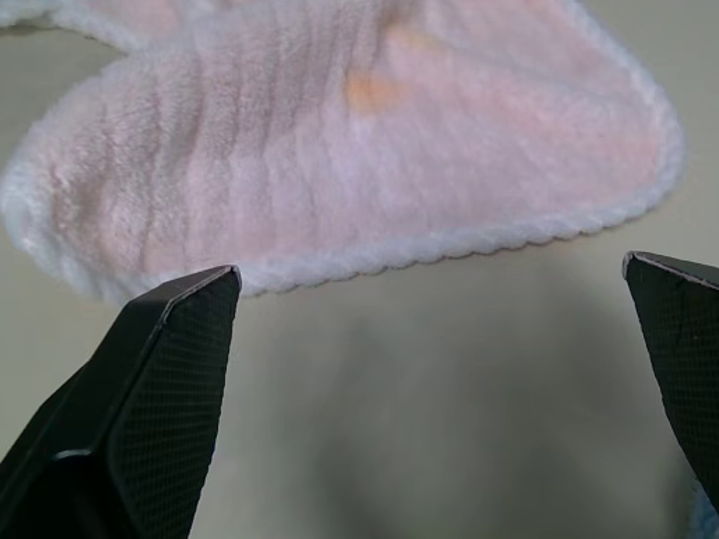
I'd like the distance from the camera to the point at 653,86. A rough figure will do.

Around 236mm.

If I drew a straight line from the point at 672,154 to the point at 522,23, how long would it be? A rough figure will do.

Estimated: 99mm.

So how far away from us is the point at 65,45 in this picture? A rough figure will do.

The depth is 221mm.

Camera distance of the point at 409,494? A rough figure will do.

I'd say 135mm.

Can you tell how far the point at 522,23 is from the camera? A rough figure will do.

About 261mm from the camera.

